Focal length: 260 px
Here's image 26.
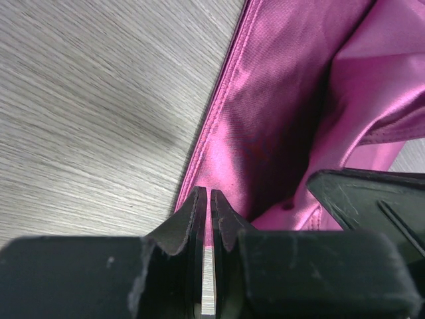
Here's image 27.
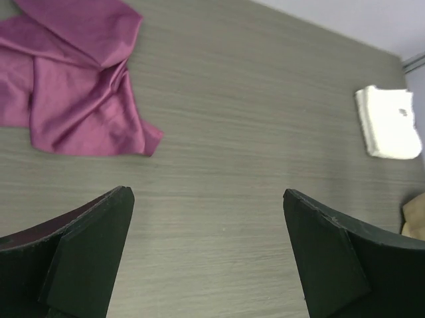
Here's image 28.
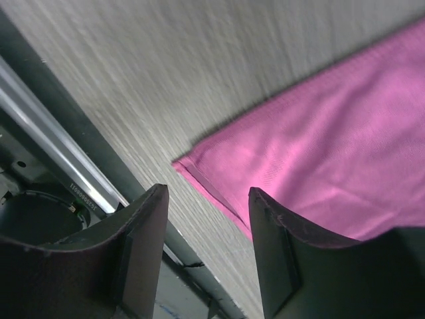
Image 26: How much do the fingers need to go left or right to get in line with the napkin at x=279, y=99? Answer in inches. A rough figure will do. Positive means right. +2
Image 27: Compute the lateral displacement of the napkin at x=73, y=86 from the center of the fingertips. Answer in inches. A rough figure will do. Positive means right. -8
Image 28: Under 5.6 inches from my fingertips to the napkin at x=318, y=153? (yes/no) yes
